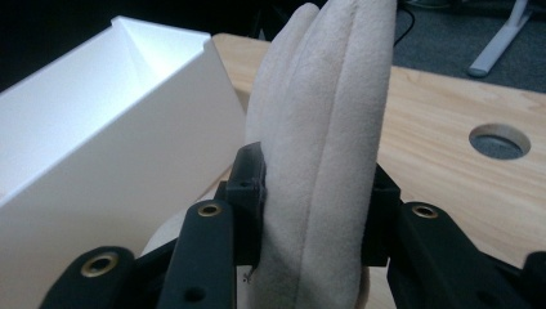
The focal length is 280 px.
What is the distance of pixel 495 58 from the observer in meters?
1.15

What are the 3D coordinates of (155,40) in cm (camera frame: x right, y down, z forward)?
(-14.9, -14.4, 35.3)

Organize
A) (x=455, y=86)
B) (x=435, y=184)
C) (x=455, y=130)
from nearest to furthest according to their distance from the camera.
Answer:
(x=435, y=184) → (x=455, y=130) → (x=455, y=86)

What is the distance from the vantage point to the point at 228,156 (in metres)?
0.34

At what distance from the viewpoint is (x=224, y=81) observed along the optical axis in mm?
294

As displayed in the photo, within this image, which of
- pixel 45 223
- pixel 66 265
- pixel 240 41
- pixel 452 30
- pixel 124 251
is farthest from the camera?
pixel 452 30

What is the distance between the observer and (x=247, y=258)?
3.11 inches

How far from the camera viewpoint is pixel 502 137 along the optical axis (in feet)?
0.95

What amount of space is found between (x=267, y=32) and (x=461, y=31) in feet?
3.20

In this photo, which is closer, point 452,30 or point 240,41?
point 240,41

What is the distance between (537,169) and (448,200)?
85 millimetres

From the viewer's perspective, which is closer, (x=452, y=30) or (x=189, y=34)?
(x=189, y=34)

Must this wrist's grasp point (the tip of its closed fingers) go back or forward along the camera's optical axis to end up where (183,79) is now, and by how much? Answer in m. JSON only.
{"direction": "forward", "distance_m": 0.145}

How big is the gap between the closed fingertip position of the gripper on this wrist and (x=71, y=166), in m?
0.19

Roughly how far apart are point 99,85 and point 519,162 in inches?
19.93

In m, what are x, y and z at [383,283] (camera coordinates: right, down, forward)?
(0.087, 0.103, 0.220)

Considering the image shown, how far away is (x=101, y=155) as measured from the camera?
226 mm

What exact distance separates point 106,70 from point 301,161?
423 mm

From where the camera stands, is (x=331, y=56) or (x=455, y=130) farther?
(x=455, y=130)

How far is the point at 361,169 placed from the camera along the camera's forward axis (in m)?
0.07

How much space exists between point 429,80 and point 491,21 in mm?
1442

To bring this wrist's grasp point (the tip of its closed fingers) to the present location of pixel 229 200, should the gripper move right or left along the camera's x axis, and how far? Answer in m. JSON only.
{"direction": "left", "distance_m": 0.020}

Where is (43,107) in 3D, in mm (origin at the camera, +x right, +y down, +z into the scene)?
(-292, -59, 354)

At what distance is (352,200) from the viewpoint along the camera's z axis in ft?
0.22

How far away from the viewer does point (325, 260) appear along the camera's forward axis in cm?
6.9

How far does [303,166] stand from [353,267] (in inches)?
1.12

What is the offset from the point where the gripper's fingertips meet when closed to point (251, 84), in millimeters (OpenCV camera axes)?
(-43, -121, 345)
